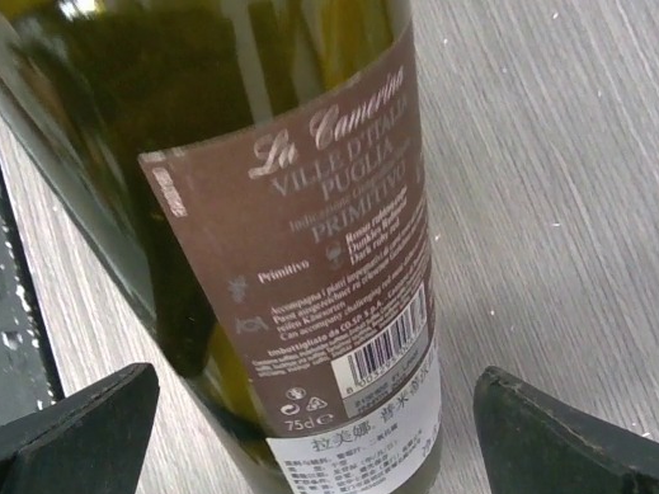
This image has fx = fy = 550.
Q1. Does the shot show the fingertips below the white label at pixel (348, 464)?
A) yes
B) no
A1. B) no

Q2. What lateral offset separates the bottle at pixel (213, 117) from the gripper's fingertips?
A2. 0.012 m to the left

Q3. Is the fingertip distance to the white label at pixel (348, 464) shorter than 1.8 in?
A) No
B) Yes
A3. B) Yes

